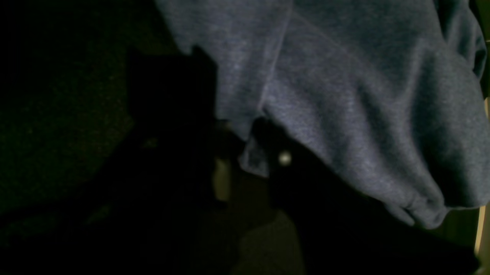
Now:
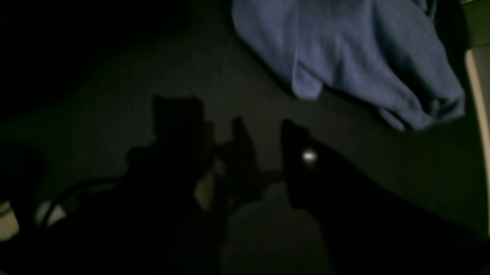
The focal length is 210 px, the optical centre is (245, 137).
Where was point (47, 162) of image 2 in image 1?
out of view
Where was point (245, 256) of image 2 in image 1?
out of view
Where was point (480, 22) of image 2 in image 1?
out of view
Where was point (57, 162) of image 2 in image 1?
out of view
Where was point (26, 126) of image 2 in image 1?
out of view
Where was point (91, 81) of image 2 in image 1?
out of view
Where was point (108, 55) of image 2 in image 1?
out of view
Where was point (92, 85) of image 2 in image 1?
out of view
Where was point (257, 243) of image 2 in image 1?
out of view
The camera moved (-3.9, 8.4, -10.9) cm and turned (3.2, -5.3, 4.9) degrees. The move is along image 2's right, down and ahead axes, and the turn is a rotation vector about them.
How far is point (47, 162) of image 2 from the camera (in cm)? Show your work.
In image 1: out of view, so can't triangulate
Depth by eye ≈ 15.4 cm
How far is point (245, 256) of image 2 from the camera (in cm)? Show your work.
In image 1: out of view, so can't triangulate
Depth by eye ≈ 22.2 cm
